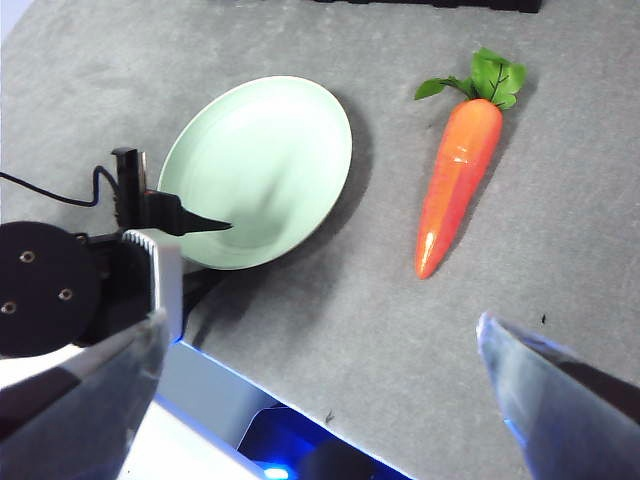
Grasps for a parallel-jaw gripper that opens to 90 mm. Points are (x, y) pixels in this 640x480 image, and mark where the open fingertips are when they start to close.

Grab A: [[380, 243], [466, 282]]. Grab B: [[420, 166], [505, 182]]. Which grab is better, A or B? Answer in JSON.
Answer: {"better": "B", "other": "off_balance"}

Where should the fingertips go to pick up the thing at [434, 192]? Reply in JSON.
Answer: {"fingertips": [[419, 187], [486, 205]]}

